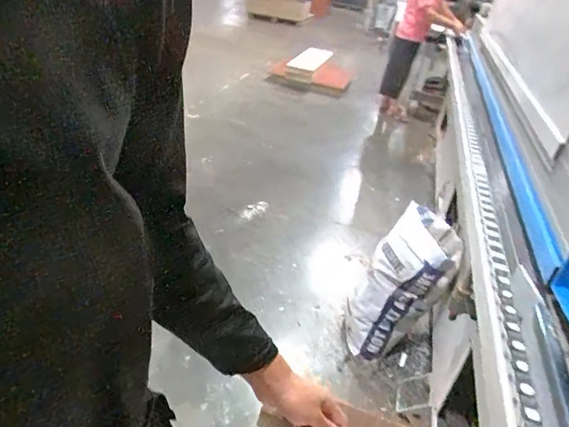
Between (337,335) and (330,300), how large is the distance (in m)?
0.245

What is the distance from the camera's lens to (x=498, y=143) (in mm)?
1722

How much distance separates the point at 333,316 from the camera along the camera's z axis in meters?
1.980

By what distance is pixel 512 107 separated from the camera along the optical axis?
1.677 m

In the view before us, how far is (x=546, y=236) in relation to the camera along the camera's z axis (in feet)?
3.418

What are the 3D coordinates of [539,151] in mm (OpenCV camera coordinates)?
(721, -174, 1243)

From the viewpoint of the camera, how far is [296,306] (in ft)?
6.701

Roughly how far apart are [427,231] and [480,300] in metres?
0.794

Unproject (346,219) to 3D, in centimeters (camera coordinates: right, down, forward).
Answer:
(42.1, 4.2, 294.6)

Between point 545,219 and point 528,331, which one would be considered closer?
point 528,331

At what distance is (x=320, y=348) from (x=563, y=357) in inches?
45.96

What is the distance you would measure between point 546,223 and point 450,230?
0.700 m

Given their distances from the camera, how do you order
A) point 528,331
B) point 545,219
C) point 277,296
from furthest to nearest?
point 277,296, point 545,219, point 528,331

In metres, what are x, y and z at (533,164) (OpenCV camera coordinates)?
(0.719, -0.142, 1.273)

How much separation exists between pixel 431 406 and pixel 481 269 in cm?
74.6

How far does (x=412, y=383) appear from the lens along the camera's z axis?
1.706 m

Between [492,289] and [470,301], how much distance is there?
0.280 metres

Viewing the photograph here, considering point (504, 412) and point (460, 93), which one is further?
point (460, 93)

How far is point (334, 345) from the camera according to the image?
73.71 inches

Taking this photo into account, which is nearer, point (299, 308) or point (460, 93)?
point (299, 308)

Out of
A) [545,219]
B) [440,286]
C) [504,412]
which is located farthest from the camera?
[440,286]

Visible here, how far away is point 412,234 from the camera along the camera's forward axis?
5.942 feet

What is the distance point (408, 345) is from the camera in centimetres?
195.0
